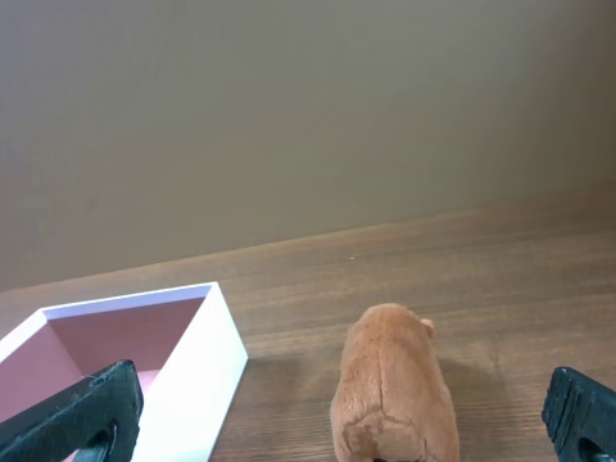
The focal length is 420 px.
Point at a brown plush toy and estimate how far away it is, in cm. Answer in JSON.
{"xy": [393, 410], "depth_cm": 24.3}
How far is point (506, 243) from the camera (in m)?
0.51
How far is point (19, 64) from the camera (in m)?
0.55
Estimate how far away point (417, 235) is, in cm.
57.1
